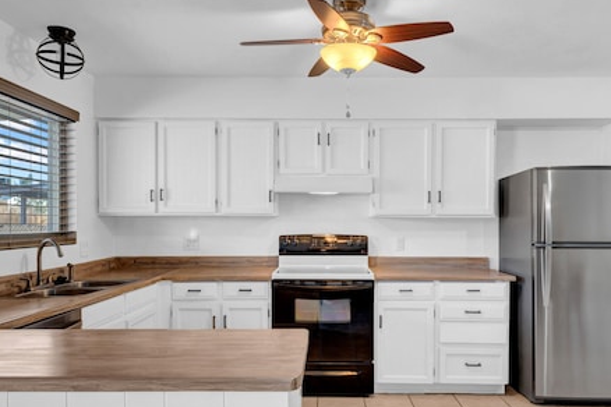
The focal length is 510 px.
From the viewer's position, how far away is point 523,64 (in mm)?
3535

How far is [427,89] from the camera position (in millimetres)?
3905

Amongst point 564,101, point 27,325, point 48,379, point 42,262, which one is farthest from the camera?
point 564,101

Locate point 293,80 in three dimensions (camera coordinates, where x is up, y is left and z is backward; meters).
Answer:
(0.93, 0.09, -3.94)

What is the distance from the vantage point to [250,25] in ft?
9.50

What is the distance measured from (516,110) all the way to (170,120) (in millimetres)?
2640

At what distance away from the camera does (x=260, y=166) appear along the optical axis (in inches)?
156

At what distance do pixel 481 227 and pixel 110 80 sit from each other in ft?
10.4

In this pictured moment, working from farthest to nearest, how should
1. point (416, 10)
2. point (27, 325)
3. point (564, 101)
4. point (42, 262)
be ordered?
point (564, 101), point (42, 262), point (416, 10), point (27, 325)

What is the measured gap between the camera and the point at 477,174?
3.88m

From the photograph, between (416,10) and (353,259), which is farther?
(353,259)

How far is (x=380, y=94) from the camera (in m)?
3.92

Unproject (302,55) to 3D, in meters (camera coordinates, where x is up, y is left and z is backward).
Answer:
(0.97, 0.02, -3.41)

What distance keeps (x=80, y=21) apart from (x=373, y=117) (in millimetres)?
2051

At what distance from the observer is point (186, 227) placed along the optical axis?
4.29m

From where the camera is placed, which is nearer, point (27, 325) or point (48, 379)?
point (48, 379)

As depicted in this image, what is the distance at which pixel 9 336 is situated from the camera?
1.73 meters

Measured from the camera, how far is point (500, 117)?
12.7 feet

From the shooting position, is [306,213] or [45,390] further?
[306,213]

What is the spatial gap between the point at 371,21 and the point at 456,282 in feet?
6.26

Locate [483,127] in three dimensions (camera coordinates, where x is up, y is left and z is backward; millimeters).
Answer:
(577, -1360, -3888)

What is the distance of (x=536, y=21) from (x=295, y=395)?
247cm

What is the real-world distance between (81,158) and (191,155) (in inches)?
30.5
